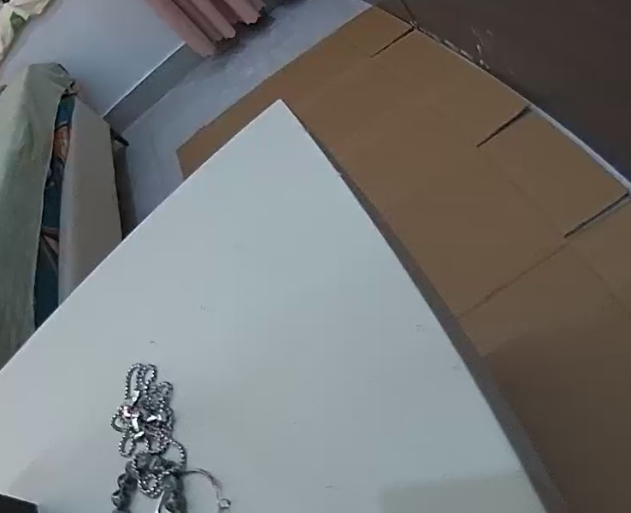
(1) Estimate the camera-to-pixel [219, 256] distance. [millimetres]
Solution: roughly 306 millimetres
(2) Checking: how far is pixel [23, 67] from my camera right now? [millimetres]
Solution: roughly 1484 millimetres
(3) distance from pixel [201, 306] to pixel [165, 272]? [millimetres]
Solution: roughly 54 millimetres
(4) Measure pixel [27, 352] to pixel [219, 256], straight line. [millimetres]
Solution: roughly 222 millimetres
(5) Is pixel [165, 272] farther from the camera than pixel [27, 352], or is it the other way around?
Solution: pixel [27, 352]
